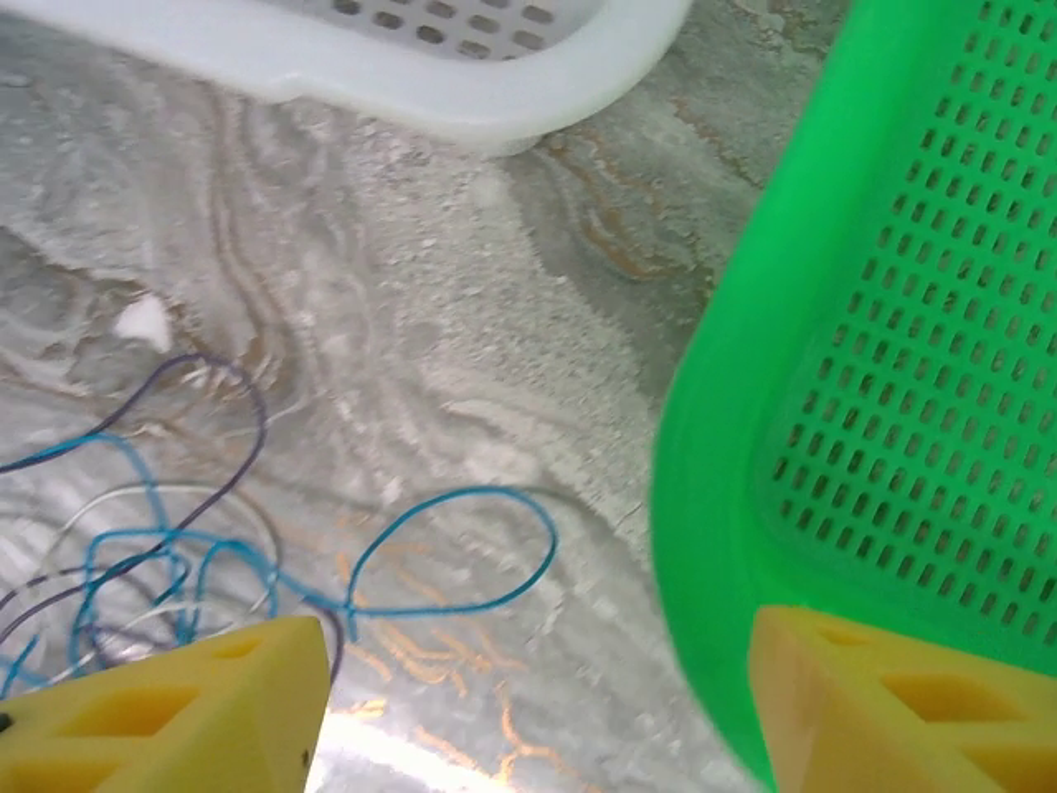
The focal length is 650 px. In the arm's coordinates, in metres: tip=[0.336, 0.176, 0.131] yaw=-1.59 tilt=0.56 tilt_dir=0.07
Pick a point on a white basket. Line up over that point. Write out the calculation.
White basket: pixel (489, 75)
Going straight down, the gripper lands at: (556, 549)
Gap right in the image ~ -0.008 m
Gap up in the image ~ 0.093 m
Image right, in the arm's axes = (cos(yaw), sin(yaw)) = (cos(-1.59), sin(-1.59)) = (-0.019, -1.000)
Image up, in the arm's axes = (-sin(yaw), cos(yaw)) = (1.000, -0.019)
Move = gap right * image right + gap up * image up = -0.008 * (-0.019, -1.000) + 0.093 * (1.000, -0.019) = (0.093, 0.006) m
Goal = tip + move = (0.336, 0.176) + (0.093, 0.006) = (0.429, 0.182) m
Distance to move = sqrt(0.093**2 + 0.006**2) = 0.093 m
Already lined up (within 0.02 m)? 0.093 >= 0.02, so no
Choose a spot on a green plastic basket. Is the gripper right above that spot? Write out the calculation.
Green plastic basket: pixel (856, 446)
Going straight down, the gripper lands at: (556, 549)
Gap right in the image ~ 0.093 m
Gap up in the image ~ 0.031 m
Image right, in the arm's axes = (cos(yaw), sin(yaw)) = (cos(-1.59), sin(-1.59)) = (-0.019, -1.000)
Image up, in the arm's axes = (-sin(yaw), cos(yaw)) = (1.000, -0.019)
Move = gap right * image right + gap up * image up = 0.093 * (-0.019, -1.000) + 0.031 * (1.000, -0.019) = (0.029, -0.094) m
Goal = tip + move = (0.336, 0.176) + (0.029, -0.094) = (0.365, 0.082) m
Distance to move = sqrt(0.029**2 + (-0.094)**2) = 0.098 m
Lined up (within 0.02 m)? 0.098 >= 0.02, so no
